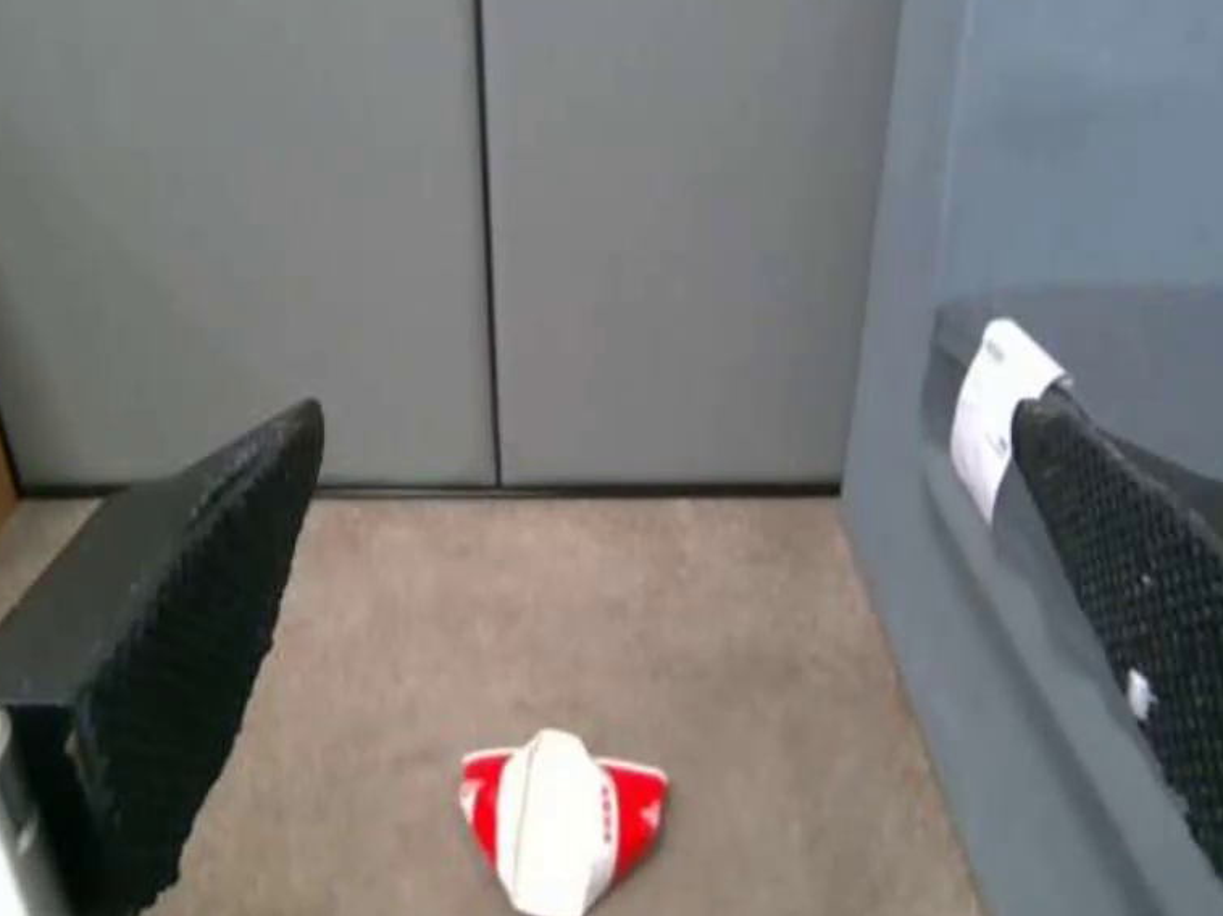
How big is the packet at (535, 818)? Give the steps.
Actual size ≈ 14.9 cm
Endpoints: (460, 788), (642, 862)
Size in pixels = sqrt((642 - 460)^2 + (862 - 788)^2) = 196 px
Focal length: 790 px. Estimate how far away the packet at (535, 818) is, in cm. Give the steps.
Distance = focal length * actual size / size in pixels = 790 * 14.9 / 196 = 60.1 cm
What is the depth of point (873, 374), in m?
0.795
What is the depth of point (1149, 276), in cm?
63.2
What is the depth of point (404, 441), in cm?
94.7
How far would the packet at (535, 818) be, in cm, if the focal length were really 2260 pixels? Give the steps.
Distance = focal length * actual size / size in pixels = 2260 * 14.9 / 196 = 171.8 cm
